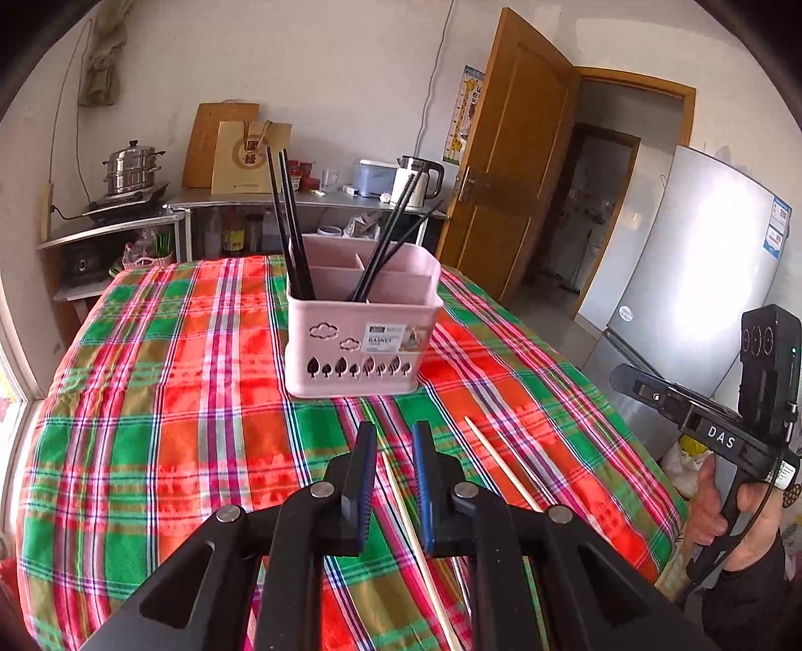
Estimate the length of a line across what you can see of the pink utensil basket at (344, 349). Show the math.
Real span: about 13.7 cm
Edge pixels: (288, 315), (436, 321)
Span in pixels = sqrt((436 - 288)^2 + (321 - 315)^2) = 148 px
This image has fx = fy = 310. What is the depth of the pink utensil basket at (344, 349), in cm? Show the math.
Distance = focal length * real span / span in pixels = 310 * 13.7 / 148 = 28.7 cm
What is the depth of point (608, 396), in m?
0.937
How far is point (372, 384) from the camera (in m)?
0.323
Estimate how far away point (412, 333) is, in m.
0.297
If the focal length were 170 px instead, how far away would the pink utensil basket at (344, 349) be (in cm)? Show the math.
Distance = focal length * real span / span in pixels = 170 * 13.7 / 148 = 15.7 cm
